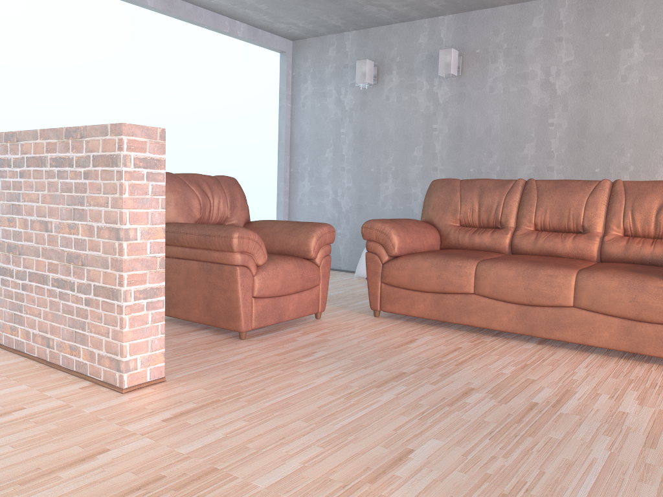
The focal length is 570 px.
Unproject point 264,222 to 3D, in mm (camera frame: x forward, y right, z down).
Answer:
(3938, -460, -180)

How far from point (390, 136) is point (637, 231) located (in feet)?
8.82

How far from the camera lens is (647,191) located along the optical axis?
3538mm

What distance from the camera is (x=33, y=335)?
8.73ft

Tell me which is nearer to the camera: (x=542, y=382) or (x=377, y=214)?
(x=542, y=382)

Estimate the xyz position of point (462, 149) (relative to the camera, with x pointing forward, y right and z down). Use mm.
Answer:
(5228, 1194, -905)

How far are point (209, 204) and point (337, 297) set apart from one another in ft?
4.48

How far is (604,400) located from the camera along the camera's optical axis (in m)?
2.36

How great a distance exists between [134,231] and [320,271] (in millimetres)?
1569

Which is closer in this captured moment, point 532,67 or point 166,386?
point 166,386

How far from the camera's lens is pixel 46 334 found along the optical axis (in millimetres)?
2594

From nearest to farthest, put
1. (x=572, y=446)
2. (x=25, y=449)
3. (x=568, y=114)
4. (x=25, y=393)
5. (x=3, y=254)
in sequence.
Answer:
(x=25, y=449) → (x=572, y=446) → (x=25, y=393) → (x=3, y=254) → (x=568, y=114)

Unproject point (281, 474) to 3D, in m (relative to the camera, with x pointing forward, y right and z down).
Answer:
(1.66, -0.14, 0.65)

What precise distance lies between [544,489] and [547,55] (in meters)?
4.05

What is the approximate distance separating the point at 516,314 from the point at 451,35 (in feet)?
9.93

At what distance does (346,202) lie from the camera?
600cm

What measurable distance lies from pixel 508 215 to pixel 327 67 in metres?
2.96

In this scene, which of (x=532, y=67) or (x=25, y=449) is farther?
(x=532, y=67)

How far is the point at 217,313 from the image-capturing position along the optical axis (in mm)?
3188

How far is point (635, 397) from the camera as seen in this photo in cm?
241

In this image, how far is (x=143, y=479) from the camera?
1.61 meters

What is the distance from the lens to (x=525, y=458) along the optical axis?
5.94 ft

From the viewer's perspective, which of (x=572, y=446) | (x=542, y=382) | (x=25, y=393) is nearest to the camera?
(x=572, y=446)
